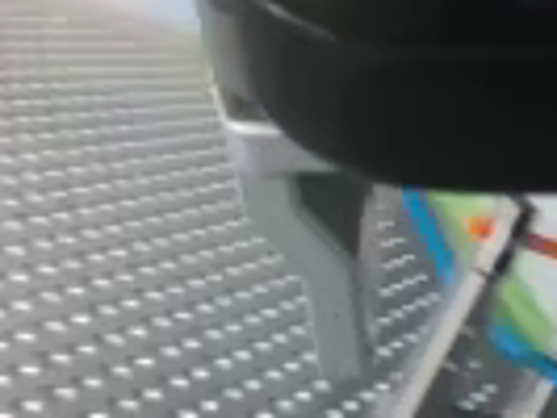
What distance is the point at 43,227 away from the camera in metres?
0.517

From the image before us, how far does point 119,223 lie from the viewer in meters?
0.546

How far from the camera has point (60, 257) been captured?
1.642ft

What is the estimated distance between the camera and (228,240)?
22.66 inches

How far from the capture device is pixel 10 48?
0.690 m

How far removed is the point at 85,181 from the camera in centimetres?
57.3

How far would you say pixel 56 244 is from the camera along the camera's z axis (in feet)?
1.671

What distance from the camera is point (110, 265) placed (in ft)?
1.667

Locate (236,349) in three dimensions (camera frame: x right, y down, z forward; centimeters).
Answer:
(-1.6, 5.3, 48.5)

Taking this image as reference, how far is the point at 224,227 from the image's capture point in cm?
58.6

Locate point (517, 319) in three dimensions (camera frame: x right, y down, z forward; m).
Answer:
(0.118, 0.055, 0.625)
